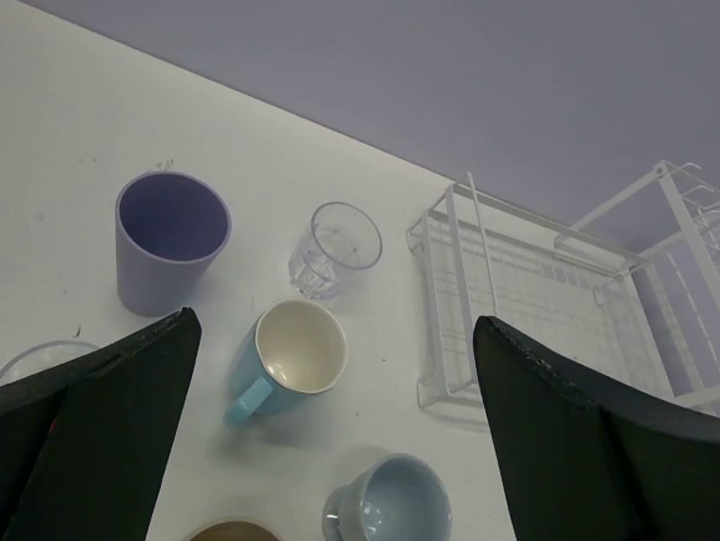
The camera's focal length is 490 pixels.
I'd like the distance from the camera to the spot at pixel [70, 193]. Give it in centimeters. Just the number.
48.3
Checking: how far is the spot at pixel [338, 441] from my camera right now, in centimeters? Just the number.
49.2
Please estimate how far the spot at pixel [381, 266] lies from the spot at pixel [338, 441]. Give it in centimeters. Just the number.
23.4
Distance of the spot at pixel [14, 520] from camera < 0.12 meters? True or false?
true
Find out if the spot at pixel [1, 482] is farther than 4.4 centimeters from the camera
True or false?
true
